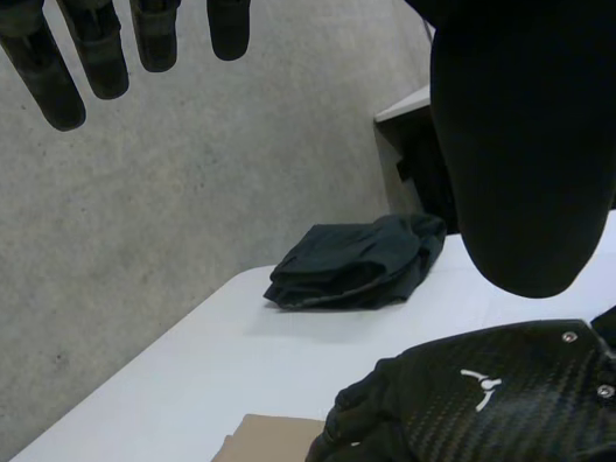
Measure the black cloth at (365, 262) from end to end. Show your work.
Actual span: about 23.3 cm
Edges: (274, 269), (438, 257)
Apparent span = sqrt((438 - 274)^2 + (269 - 257)^2) = 164 px
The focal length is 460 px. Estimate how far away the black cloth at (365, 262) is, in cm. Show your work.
Distance = focal length * actual span / apparent span = 460 * 23.3 / 164 = 65.4 cm
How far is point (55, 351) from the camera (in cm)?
68.1
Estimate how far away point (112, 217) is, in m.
0.796
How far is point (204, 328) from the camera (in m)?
0.772
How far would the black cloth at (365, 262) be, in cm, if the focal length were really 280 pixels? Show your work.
Distance = focal length * actual span / apparent span = 280 * 23.3 / 164 = 39.8 cm
